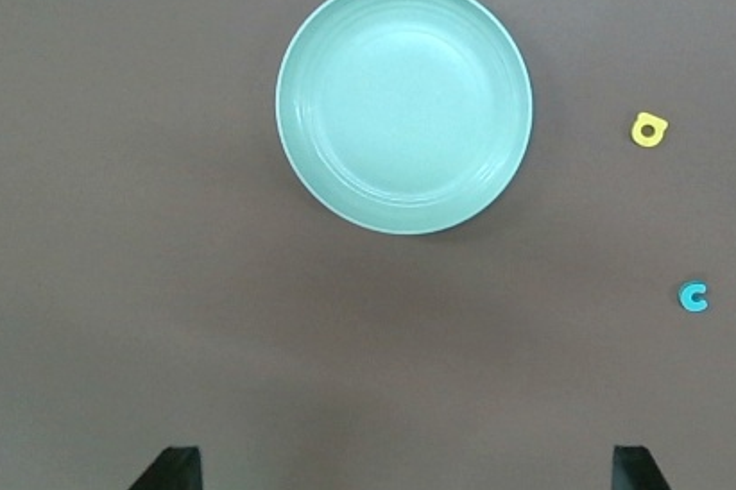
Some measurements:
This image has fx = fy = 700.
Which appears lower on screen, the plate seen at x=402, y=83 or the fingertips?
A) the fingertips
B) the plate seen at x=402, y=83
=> A
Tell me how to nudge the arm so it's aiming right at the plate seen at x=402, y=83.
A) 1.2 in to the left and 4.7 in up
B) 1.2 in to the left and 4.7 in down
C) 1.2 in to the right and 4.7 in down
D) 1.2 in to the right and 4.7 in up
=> A
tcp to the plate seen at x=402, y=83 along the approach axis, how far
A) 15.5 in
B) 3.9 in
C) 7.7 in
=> A
